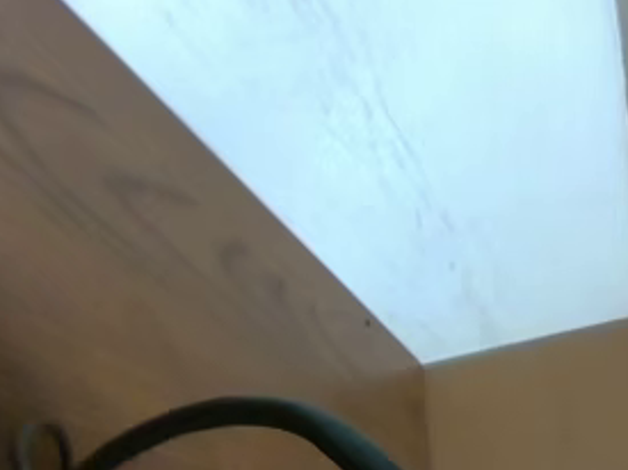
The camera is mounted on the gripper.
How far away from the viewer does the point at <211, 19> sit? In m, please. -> around 0.563 m
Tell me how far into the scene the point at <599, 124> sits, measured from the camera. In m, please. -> around 0.692 m
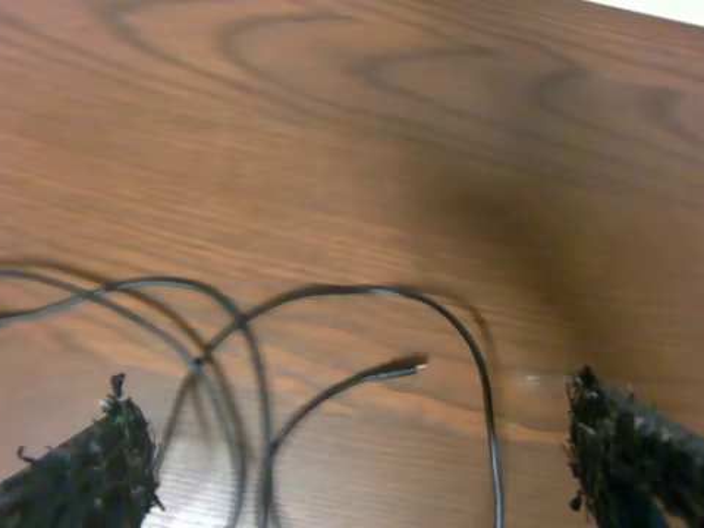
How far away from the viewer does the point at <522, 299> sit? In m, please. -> around 0.330 m
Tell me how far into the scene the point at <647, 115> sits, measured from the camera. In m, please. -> around 0.364 m
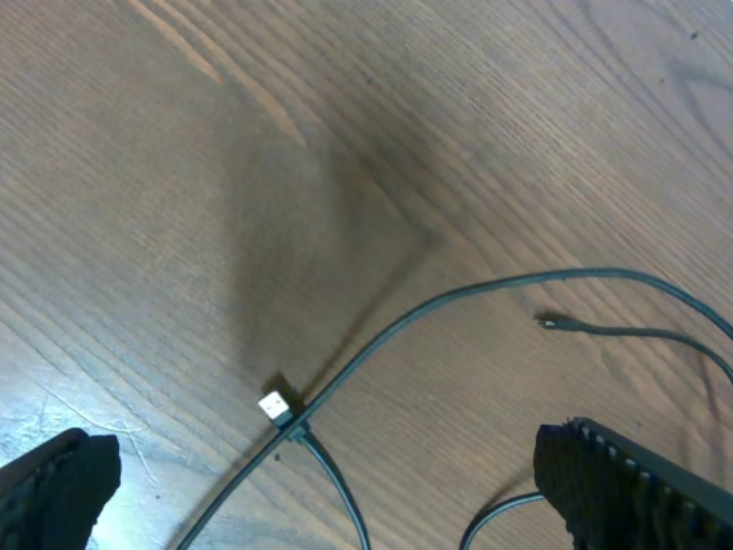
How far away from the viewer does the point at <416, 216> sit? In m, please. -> around 0.316 m
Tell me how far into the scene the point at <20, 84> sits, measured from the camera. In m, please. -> around 0.249 m
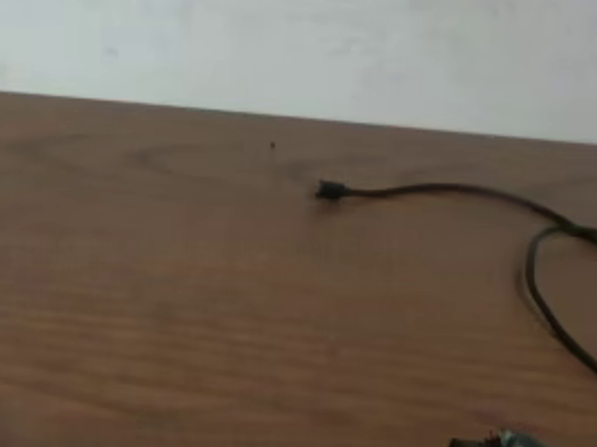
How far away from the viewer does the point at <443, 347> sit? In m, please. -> around 0.409 m
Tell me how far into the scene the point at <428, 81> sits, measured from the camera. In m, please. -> around 0.664 m
